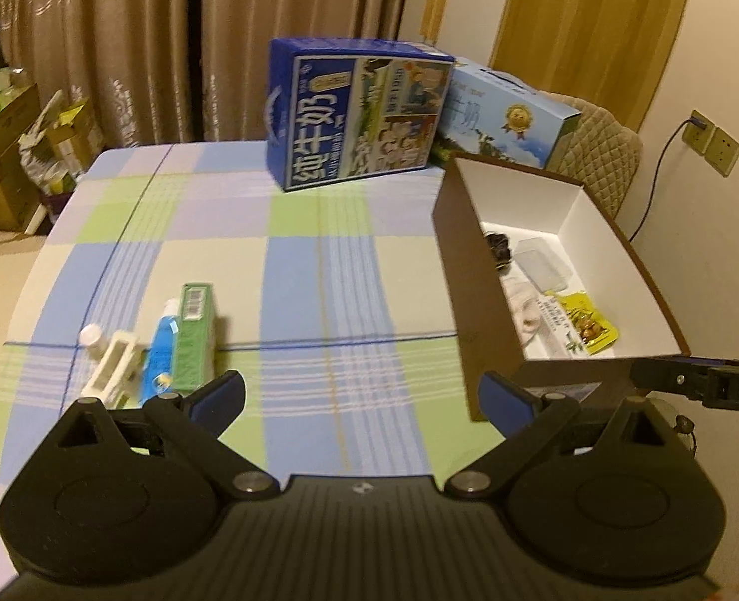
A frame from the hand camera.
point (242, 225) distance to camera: 48.8 centimeters
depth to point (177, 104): 121.8 centimeters
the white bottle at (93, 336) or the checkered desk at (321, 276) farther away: the checkered desk
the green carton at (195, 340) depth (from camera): 30.1 centimeters
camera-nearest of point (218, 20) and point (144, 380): point (144, 380)
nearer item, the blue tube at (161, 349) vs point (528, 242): the blue tube at (161, 349)
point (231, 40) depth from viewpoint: 112.4 centimeters
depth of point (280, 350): 37.5 centimeters
